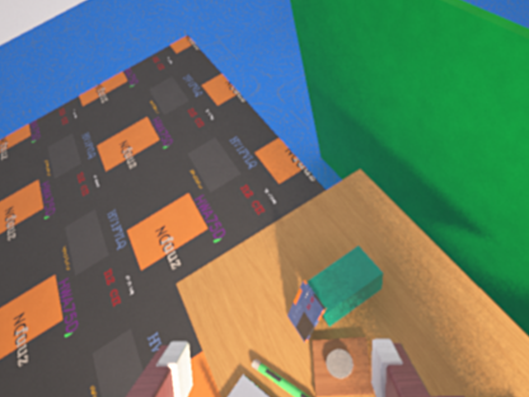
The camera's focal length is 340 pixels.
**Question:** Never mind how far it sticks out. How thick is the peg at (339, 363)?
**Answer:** about 35 mm

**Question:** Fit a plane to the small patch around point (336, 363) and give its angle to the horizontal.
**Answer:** about 0°

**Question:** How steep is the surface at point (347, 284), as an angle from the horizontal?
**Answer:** about 0°

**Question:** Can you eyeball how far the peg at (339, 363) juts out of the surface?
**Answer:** about 9 mm

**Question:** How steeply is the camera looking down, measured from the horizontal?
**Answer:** about 52°

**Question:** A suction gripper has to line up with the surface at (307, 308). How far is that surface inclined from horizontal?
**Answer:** about 60°

